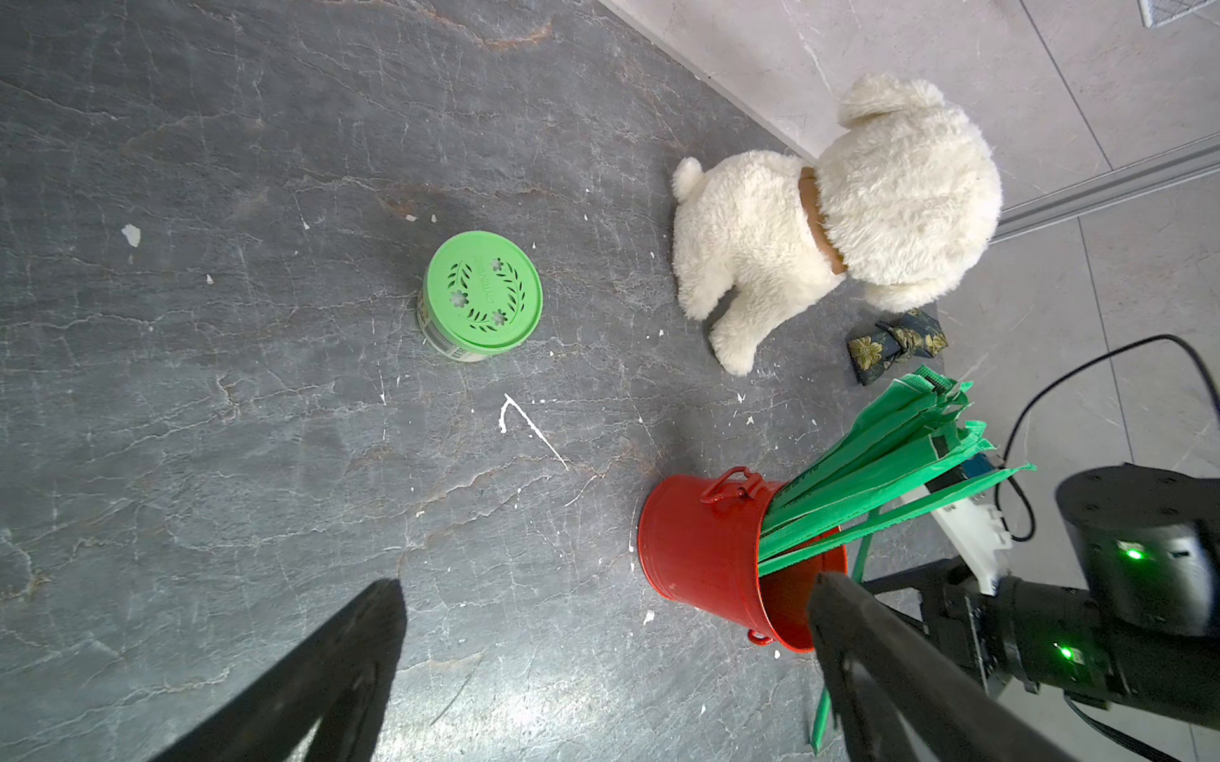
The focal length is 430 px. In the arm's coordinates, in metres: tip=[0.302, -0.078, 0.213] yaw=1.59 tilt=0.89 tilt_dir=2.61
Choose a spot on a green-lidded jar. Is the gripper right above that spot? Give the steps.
Green-lidded jar: at (480, 294)
Going straight down, the gripper lands at: (430, 531)
Error right in the image ≈ 0.004 m
Error up in the image ≈ 0.123 m
Image right, in the arm's axes = (cos(yaw), sin(yaw)) = (cos(1.59), sin(1.59)) = (-0.019, 1.000)
Image up, in the arm's axes = (-sin(yaw), cos(yaw)) = (-1.000, -0.019)
Move = error right * image right + error up * image up = 0.004 * (-0.019, 1.000) + 0.123 * (-1.000, -0.019) = (-0.123, 0.002) m
Goal = tip + move = (0.302, -0.078) + (-0.123, 0.002) = (0.179, -0.076) m
Distance to move = sqrt((-0.123)^2 + 0.002^2) = 0.123 m
Lined up (within 0.02 m)? 0.123 >= 0.02, so no
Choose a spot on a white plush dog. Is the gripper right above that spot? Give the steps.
White plush dog: at (891, 210)
Going straight down, the gripper lands at: (430, 531)
Error right in the image ≈ 0.240 m
Error up in the image ≈ 0.190 m
Image right, in the arm's axes = (cos(yaw), sin(yaw)) = (cos(1.59), sin(1.59)) = (-0.019, 1.000)
Image up, in the arm's axes = (-sin(yaw), cos(yaw)) = (-1.000, -0.019)
Move = error right * image right + error up * image up = 0.240 * (-0.019, 1.000) + 0.190 * (-1.000, -0.019) = (-0.195, 0.236) m
Goal = tip + move = (0.302, -0.078) + (-0.195, 0.236) = (0.107, 0.158) m
Distance to move = sqrt((-0.195)^2 + 0.236^2) = 0.306 m
Lined up (within 0.02 m)? 0.306 >= 0.02, so no
